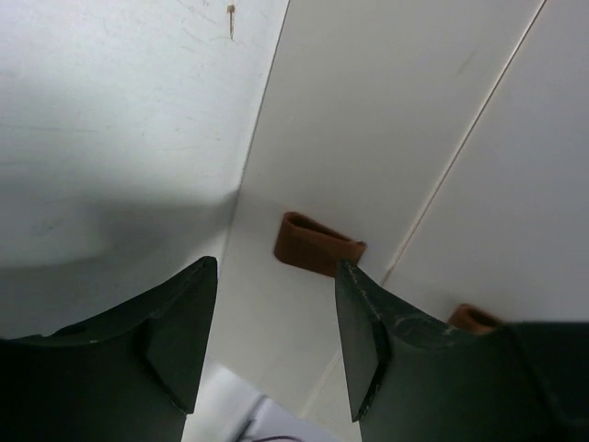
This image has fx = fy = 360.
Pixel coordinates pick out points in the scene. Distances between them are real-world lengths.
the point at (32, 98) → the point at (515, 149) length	13cm
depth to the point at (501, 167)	12cm
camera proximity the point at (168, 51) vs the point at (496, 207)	the point at (168, 51)
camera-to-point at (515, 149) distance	11cm
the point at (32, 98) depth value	7cm
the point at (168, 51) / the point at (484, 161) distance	10cm
